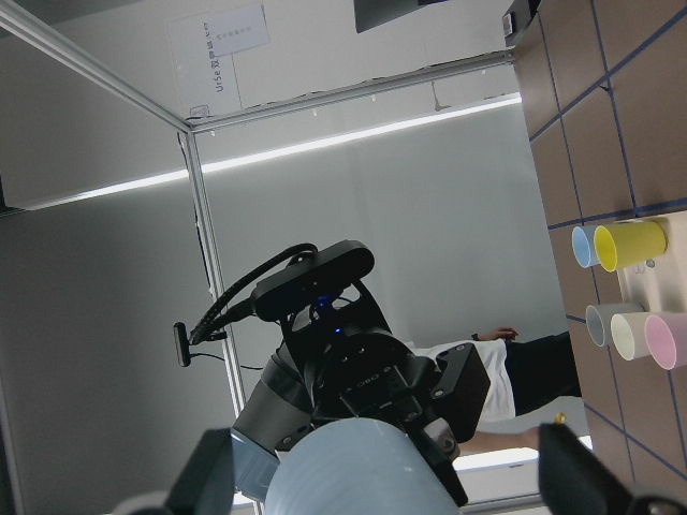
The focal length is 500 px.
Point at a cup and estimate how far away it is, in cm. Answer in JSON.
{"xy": [624, 244], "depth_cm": 77.4}
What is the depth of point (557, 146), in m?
1.141
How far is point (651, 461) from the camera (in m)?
0.987
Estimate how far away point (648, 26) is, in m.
0.710
